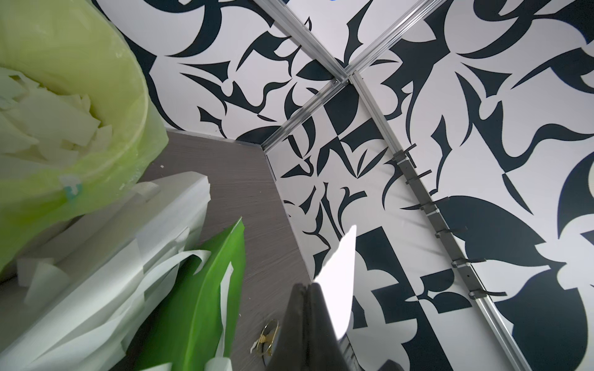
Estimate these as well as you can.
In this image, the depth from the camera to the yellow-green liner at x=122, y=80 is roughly 9in.
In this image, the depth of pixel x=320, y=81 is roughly 29in.
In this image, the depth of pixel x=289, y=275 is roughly 27in.
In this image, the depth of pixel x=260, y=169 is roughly 33in.
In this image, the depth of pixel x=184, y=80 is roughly 20in.
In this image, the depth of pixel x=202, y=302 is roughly 9in.
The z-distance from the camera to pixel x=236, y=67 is 21in.
